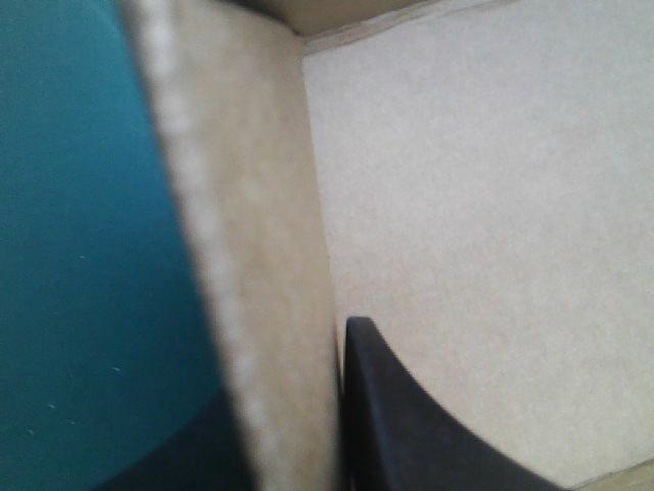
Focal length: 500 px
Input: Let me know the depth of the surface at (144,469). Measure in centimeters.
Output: 6.2 centimeters
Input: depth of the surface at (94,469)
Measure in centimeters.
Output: 21.2 centimeters
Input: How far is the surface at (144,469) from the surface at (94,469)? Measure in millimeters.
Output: 182 millimeters
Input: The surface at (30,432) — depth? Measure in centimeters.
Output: 20.7 centimeters
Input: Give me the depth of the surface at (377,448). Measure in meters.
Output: 0.068 meters
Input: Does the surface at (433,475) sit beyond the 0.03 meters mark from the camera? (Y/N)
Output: Y
